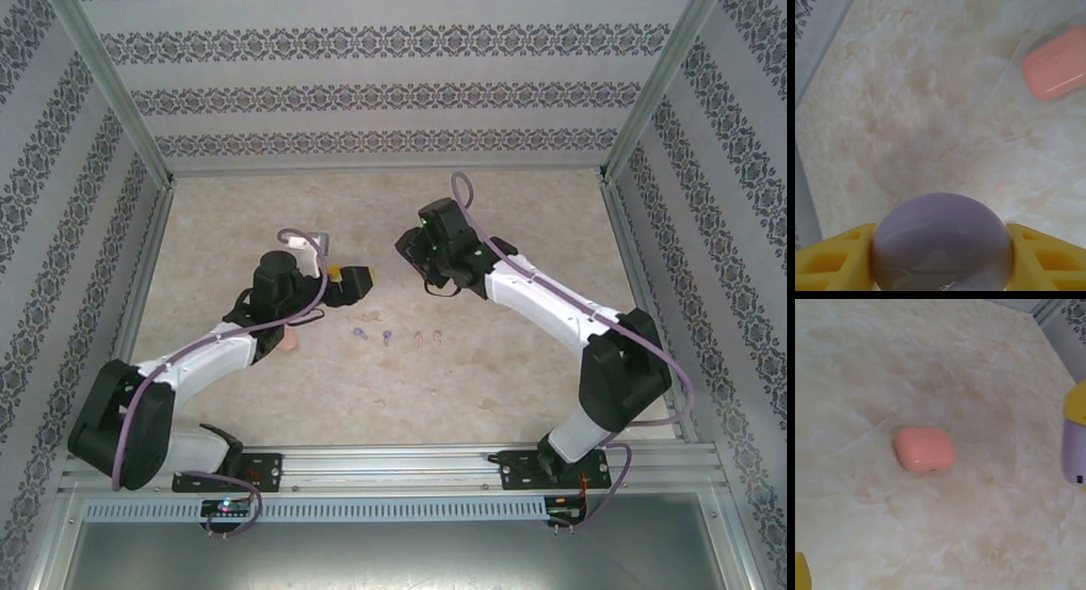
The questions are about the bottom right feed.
Prompt: What's the camera depth reading for the salmon-pink rounded plastic charging case near [924, 449]? Report lengths in cm. Answer in JSON.
Response: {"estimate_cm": 31.7}

Prompt: Determine the physical width of the salmon-pink rounded plastic charging case near [924, 449]. Report lengths in cm. Answer in JSON.
Response: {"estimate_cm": 5.9}

